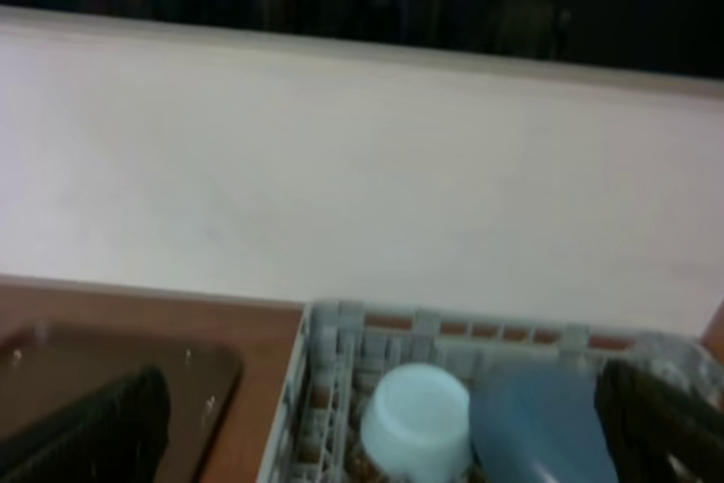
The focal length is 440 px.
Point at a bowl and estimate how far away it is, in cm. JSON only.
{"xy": [416, 423], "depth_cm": 39.7}
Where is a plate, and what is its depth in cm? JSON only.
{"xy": [538, 430], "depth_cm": 37.2}
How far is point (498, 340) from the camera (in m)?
0.542
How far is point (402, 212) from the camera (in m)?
0.603
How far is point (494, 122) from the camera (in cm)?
54.4
